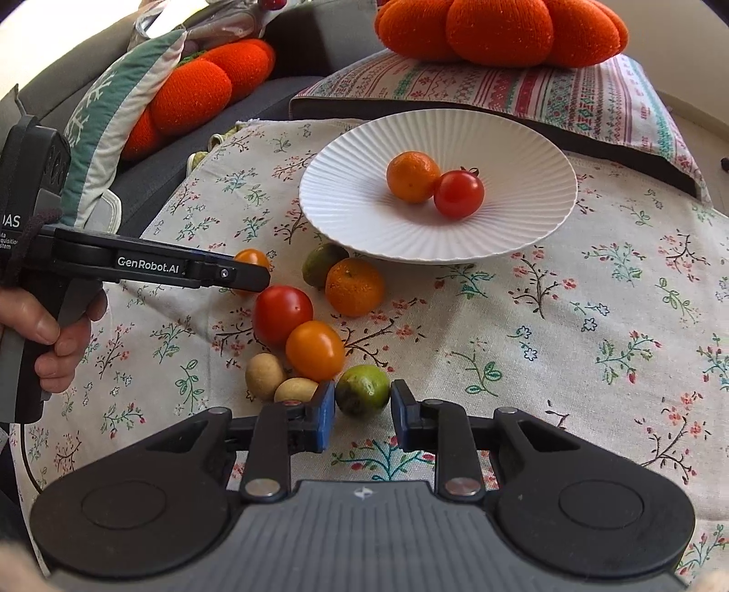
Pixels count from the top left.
As far as I can tell, the red tomato seen at (283, 313) is 0.203 meters from the camera.
The tangerine seen at (354, 286) is roughly 0.035 meters across.
Between the green fruit seen at (363, 389) and the orange tomato seen at (315, 349), the greater distance from the camera belongs to the orange tomato.
